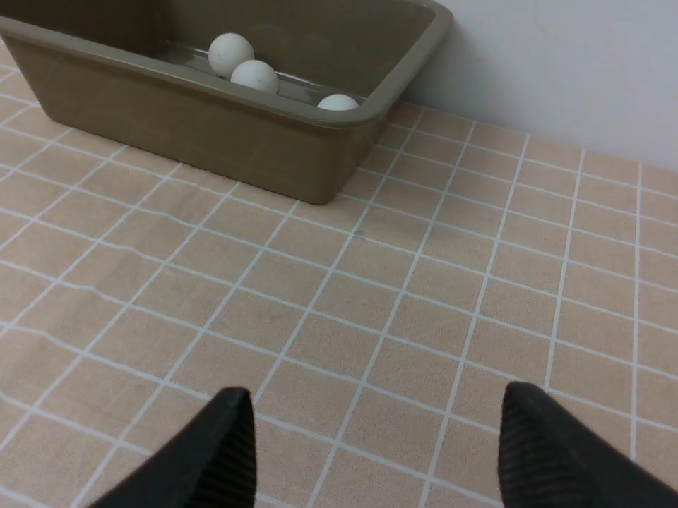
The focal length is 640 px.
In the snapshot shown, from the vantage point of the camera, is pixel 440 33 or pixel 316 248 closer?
pixel 316 248

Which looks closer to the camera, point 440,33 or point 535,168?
point 440,33

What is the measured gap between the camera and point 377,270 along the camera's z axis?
417mm

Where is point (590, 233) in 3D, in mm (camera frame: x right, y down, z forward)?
(186, -15, 469)

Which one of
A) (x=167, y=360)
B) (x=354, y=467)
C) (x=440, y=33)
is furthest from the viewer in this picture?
(x=440, y=33)

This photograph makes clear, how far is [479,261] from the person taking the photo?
17.06 inches

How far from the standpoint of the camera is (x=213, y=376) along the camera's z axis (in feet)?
1.12

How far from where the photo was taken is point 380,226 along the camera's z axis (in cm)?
45.2

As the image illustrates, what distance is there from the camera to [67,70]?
0.45 meters

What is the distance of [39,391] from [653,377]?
33.6 cm

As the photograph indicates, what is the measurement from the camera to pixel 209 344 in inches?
14.12

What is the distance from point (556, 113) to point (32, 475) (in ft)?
1.56

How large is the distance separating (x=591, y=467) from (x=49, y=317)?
0.34 m

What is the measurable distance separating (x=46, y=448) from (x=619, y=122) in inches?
19.14

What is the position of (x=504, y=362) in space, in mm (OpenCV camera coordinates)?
(96, 63, 368)

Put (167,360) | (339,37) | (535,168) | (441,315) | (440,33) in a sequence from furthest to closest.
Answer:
(339,37) → (535,168) → (440,33) → (441,315) → (167,360)

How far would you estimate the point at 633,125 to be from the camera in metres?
0.54

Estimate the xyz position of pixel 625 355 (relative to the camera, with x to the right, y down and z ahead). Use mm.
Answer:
(172, 61, 380)

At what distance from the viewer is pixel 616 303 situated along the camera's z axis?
0.41 m

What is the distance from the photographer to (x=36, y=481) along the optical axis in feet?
0.96

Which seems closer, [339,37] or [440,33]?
[440,33]

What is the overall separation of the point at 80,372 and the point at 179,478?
0.28m

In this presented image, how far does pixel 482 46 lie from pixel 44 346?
41.1 centimetres
